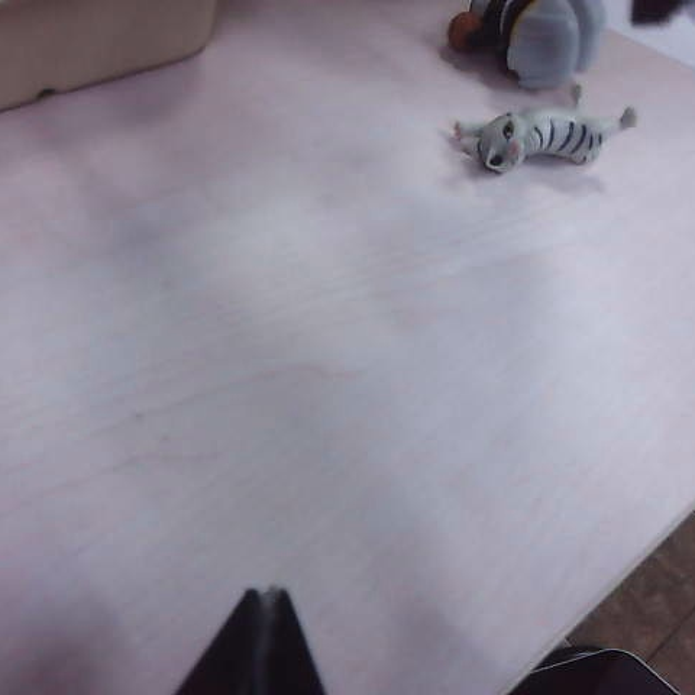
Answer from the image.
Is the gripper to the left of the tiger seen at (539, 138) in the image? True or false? true
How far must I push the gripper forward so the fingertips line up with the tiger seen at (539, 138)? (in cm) 17.4 cm
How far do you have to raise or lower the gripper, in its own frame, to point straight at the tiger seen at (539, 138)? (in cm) 3.2 cm up
